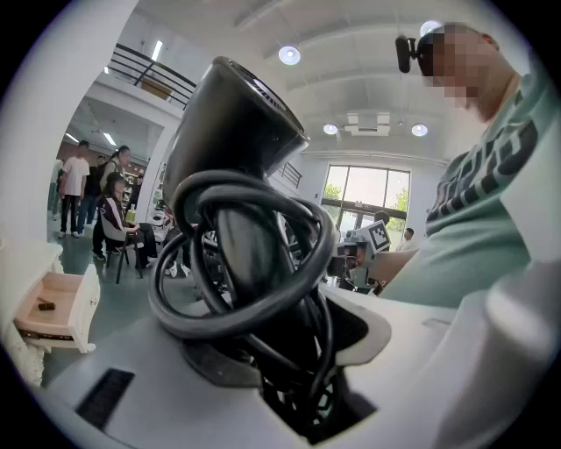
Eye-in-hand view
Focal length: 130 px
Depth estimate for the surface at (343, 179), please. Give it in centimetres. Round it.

534 cm

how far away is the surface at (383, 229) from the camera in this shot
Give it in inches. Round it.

11 in

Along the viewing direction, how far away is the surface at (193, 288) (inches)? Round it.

59 in

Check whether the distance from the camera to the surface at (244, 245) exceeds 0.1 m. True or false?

False

